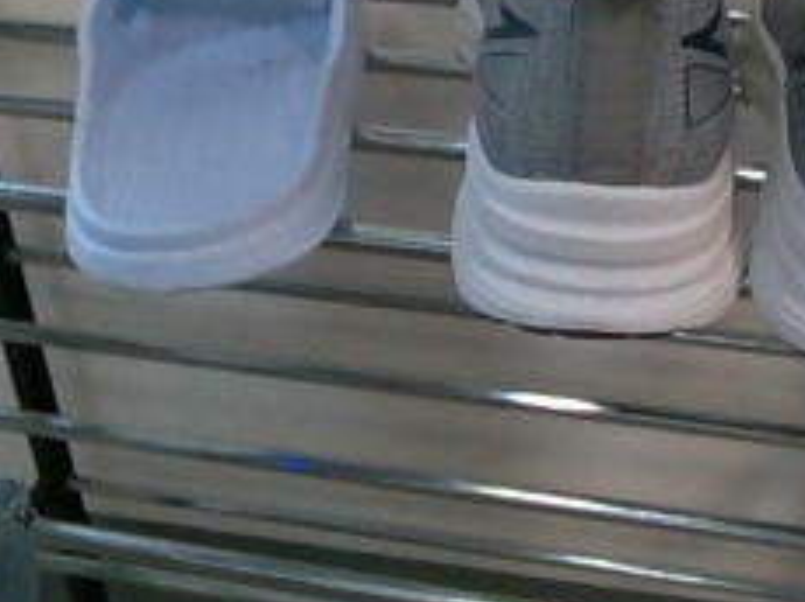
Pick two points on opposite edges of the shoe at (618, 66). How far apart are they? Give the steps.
True size ≈ 7.0 cm
Endpoints: (474, 66), (729, 66)
Size in the image = 729 - 474 = 255 px
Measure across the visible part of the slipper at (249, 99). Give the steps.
True size ≈ 9.2 cm
Endpoints: (83, 86), (352, 108)
Size in the image = sqrt((352 - 83)^2 + (108 - 86)^2) = 270 px
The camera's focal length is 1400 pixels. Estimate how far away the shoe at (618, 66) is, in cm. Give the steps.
Depth = focal length * true size / size in the image = 1400 * 7.0 / 255 = 38.4 cm
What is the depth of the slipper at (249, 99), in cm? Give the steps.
Depth = focal length * true size / size in the image = 1400 * 9.2 / 270 = 47.7 cm
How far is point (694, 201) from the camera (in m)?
0.38
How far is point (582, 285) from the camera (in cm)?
38.3
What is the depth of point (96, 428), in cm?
78.1
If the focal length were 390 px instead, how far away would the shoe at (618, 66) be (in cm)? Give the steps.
Depth = focal length * true size / size in the image = 390 * 7.0 / 255 = 10.7 cm
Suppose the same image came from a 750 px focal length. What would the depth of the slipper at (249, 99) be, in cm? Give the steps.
Depth = focal length * true size / size in the image = 750 * 9.2 / 270 = 25.6 cm
